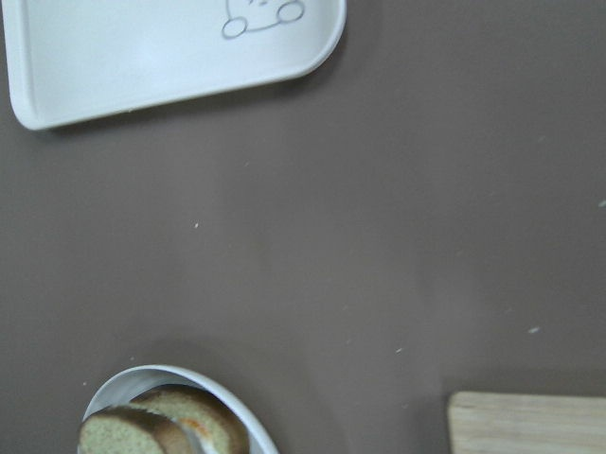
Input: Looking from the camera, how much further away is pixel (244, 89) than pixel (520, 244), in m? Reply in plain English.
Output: About 0.065 m further away.
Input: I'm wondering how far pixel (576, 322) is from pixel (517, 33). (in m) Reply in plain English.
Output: About 0.146 m, straight-line.
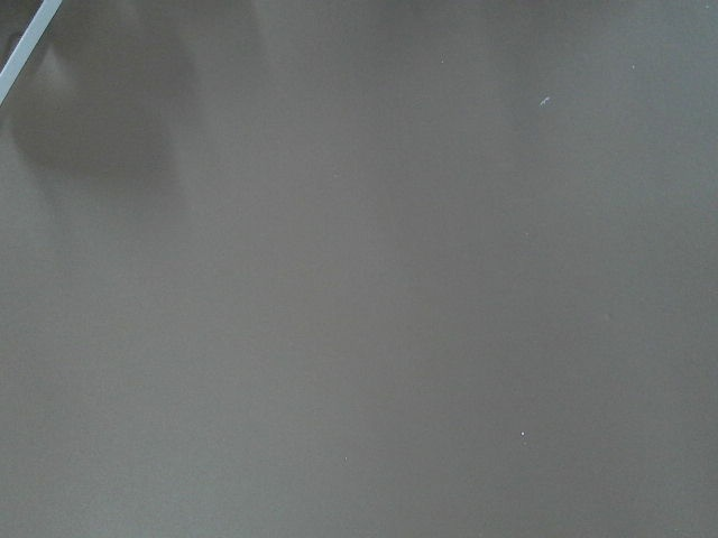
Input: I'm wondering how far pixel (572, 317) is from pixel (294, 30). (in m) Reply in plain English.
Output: About 0.299 m, straight-line.
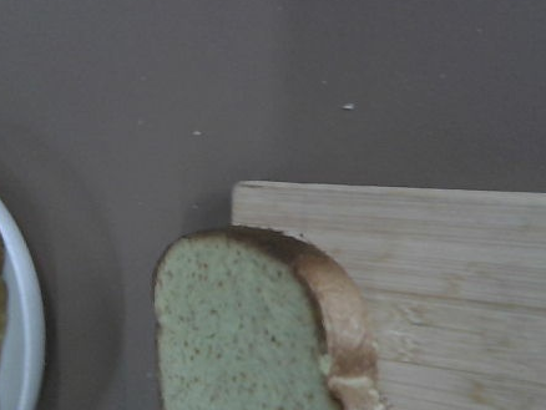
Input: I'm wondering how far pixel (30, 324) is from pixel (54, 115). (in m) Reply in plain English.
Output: About 0.105 m, straight-line.
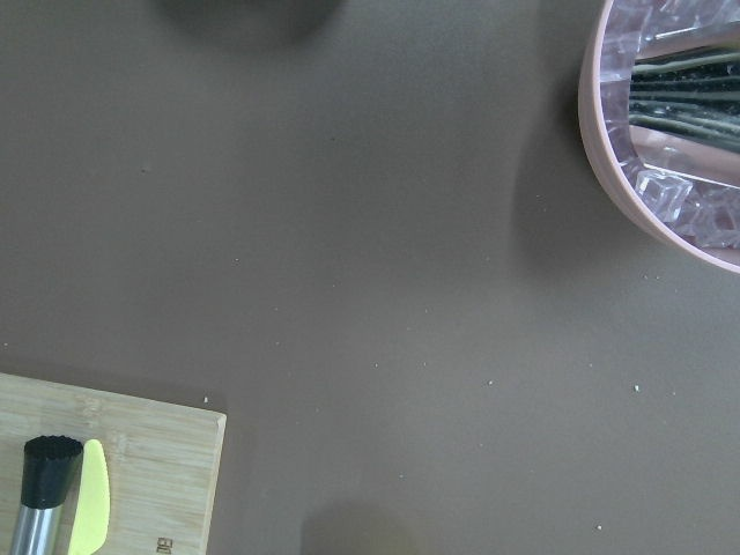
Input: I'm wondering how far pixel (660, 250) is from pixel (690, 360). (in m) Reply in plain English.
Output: About 0.078 m, straight-line.
